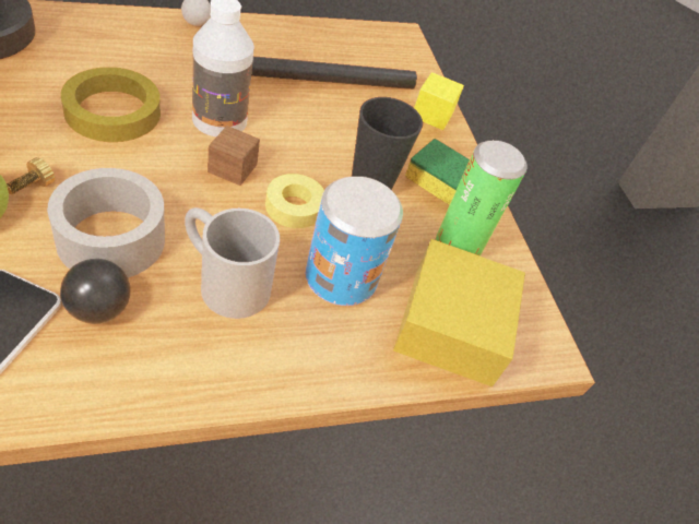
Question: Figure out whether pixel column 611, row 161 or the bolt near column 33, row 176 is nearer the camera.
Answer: The bolt near column 33, row 176.

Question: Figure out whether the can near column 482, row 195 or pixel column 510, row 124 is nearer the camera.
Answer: The can near column 482, row 195.

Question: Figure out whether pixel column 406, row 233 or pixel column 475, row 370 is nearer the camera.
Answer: Pixel column 475, row 370.

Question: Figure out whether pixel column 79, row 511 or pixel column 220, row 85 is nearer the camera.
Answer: Pixel column 220, row 85.

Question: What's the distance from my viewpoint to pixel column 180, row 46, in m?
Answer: 0.85 meters.

